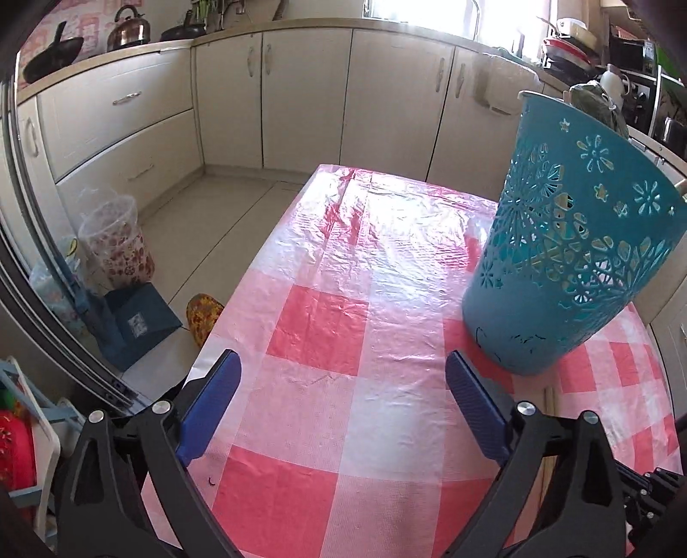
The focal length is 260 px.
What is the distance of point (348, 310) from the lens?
175 mm

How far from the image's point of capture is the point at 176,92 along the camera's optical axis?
0.782m

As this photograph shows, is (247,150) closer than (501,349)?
No

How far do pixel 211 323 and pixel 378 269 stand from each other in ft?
1.518

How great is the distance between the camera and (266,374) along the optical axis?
0.446 feet

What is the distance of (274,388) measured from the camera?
0.131 meters

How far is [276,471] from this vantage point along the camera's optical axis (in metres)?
0.100

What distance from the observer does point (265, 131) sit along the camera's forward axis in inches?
39.72

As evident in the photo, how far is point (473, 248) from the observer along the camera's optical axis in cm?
24.2

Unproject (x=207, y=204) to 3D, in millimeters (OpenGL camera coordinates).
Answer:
(-600, 333, -1039)

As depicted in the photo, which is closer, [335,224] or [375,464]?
[375,464]

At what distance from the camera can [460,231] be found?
0.259 meters

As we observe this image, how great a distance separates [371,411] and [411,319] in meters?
0.072

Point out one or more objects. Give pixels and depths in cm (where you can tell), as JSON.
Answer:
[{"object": "teal cut-out basket", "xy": [570, 257]}, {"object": "blue box", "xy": [137, 321], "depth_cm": 59.0}, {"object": "pink checked table", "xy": [317, 326], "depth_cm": 16.3}, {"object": "slipper", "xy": [202, 313], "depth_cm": 54.8}, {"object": "patterned bin", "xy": [116, 244], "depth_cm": 53.6}]

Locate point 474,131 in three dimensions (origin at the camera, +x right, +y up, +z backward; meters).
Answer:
(0.504, 0.555, -0.795)

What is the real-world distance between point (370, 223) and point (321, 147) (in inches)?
36.62

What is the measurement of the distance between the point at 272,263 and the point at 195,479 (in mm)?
154

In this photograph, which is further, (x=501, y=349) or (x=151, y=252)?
(x=151, y=252)
